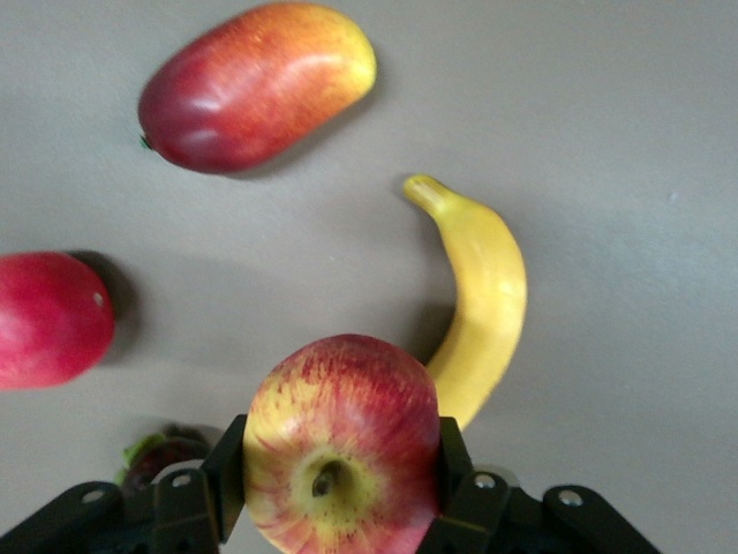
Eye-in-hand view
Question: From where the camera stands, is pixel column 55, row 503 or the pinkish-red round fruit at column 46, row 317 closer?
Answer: pixel column 55, row 503

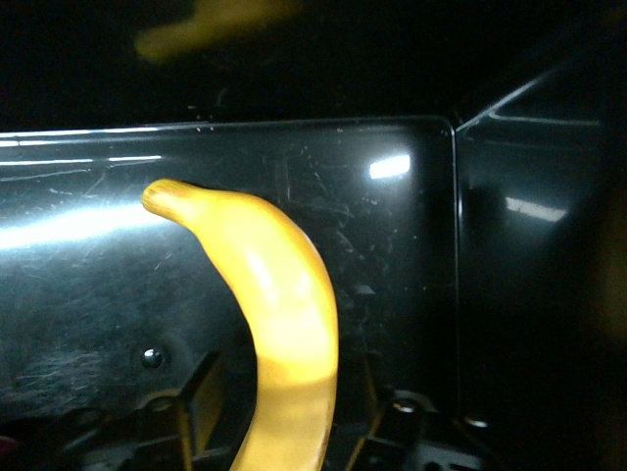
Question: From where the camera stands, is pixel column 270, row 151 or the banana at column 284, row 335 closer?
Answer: banana at column 284, row 335

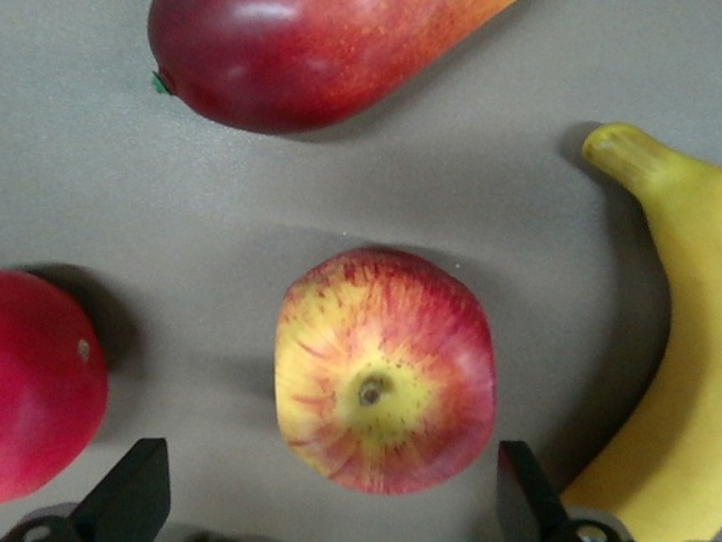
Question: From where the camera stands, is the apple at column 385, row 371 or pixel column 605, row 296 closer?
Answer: apple at column 385, row 371

